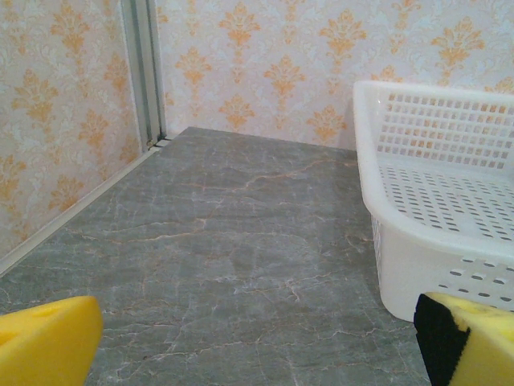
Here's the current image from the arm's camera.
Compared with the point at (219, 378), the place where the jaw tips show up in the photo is higher.
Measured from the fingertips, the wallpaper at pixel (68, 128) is 38.7 cm away.
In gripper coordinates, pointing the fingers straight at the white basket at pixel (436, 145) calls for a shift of 24.6 cm right and 5.6 cm down.
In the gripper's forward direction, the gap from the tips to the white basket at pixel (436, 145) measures 35.2 cm.
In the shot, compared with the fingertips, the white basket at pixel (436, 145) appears higher.
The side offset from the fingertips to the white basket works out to 24.6 cm right.
